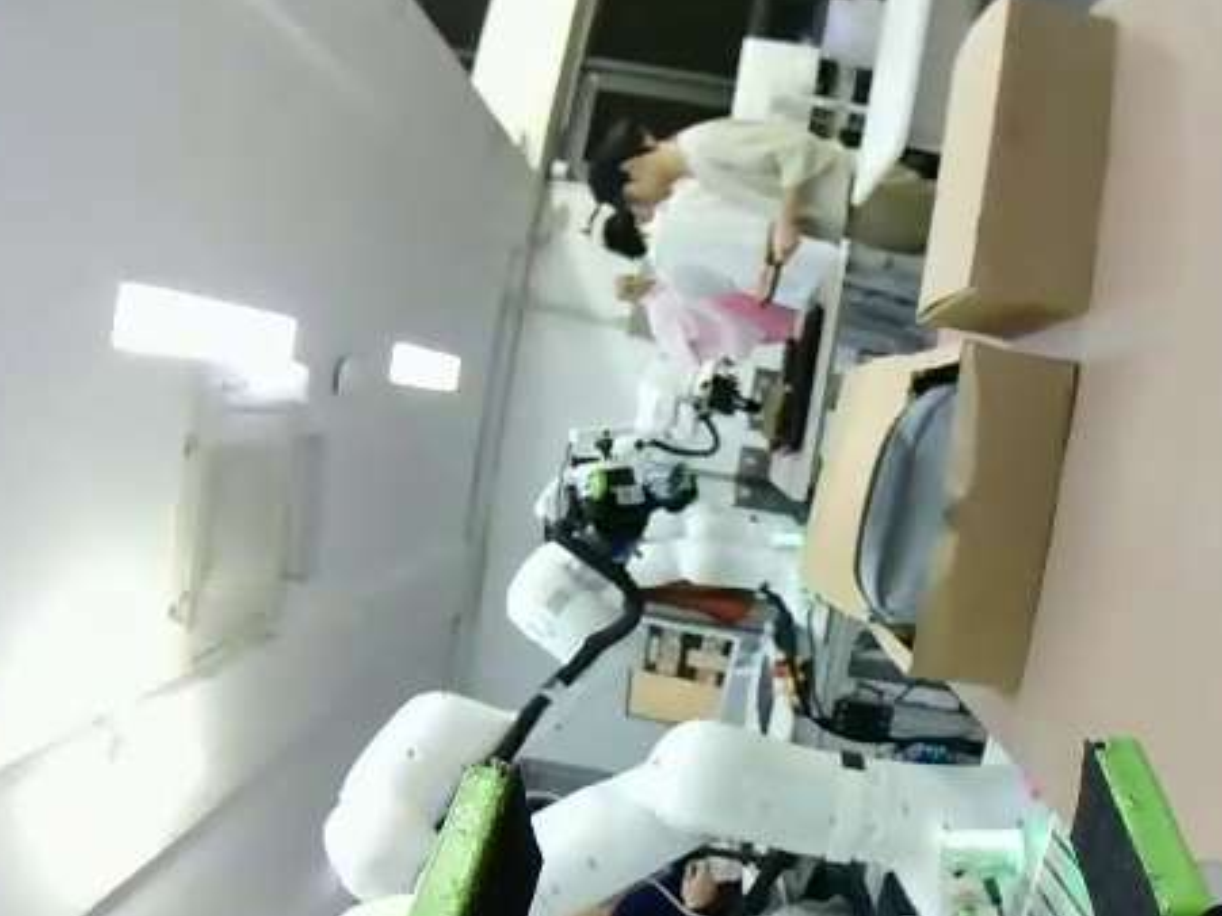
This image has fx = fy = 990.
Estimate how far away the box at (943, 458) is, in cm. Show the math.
Physical span ≈ 24.8 cm
Edge pixels: (902, 668), (967, 341)
Apparent span = √((967 − 902)² + (668 − 341)²) = 333 px
Depth = focal length × physical span ÷ apparent span = 990 × 24.8 ÷ 333 = 73.7 cm
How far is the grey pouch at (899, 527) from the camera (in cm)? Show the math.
Physical span ≈ 19.0 cm
Edge pixels: (877, 618), (935, 387)
Apparent span = √((935 − 877)² + (618 − 387)²) = 238 px
Depth = focal length × physical span ÷ apparent span = 990 × 19.0 ÷ 238 = 79.0 cm
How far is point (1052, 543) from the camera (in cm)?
66.9
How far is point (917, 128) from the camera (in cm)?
178.1
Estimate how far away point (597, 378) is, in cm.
595.1
